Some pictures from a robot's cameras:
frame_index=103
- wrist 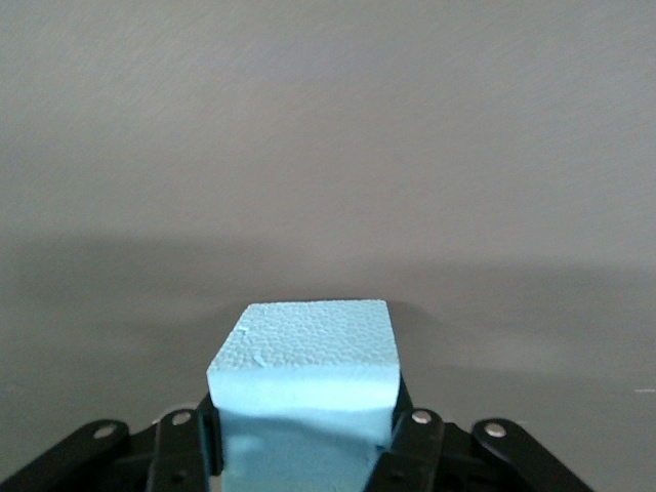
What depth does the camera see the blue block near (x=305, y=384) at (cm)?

12.0

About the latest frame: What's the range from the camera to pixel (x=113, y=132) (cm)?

17.4

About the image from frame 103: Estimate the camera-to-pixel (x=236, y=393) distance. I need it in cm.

12.2

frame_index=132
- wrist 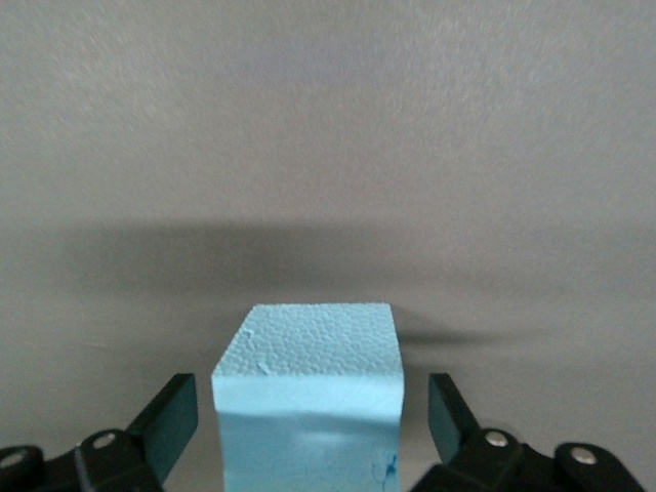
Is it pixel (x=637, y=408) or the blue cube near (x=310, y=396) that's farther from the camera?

pixel (x=637, y=408)

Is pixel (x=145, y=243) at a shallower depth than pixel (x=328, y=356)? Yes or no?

No.

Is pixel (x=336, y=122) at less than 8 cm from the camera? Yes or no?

No.

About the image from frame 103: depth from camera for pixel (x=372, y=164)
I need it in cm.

17.4

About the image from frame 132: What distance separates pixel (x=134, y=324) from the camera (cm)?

18.4

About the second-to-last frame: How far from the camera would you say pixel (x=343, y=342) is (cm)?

13.5

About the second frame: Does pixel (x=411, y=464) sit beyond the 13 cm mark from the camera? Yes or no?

Yes.

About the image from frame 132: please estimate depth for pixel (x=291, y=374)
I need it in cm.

11.8

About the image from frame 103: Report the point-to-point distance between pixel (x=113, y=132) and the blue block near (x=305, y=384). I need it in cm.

13.9

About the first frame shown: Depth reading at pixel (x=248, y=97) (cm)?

17.0

